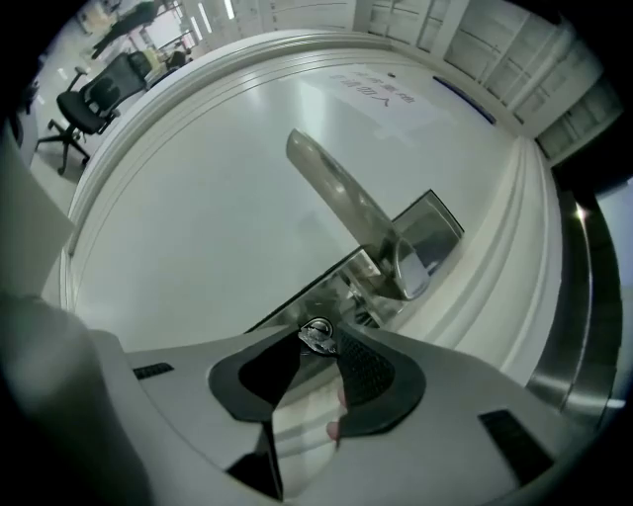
At what distance from the camera does the lever handle at (332, 183) appear?
I'd estimate 84 millimetres.
At what distance from the camera does the door lock at (435, 224) appear?
I'd estimate 140 millimetres.
At what distance from the camera does the white door at (217, 226) appear?
I'd estimate 151 millimetres.
At what distance from the camera does pixel (199, 308) appear?
I'd estimate 132 millimetres.
At what distance from the camera does pixel (284, 240) appear?
I'd estimate 146 millimetres.
